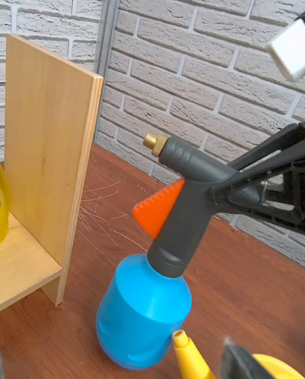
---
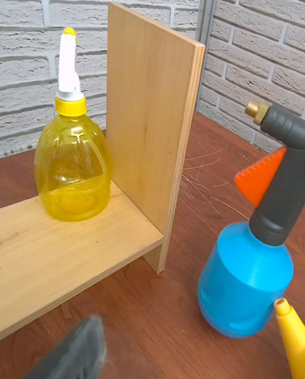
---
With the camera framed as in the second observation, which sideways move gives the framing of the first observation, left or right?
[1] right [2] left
1
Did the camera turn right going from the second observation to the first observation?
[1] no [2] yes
2
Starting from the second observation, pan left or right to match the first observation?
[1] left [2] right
2
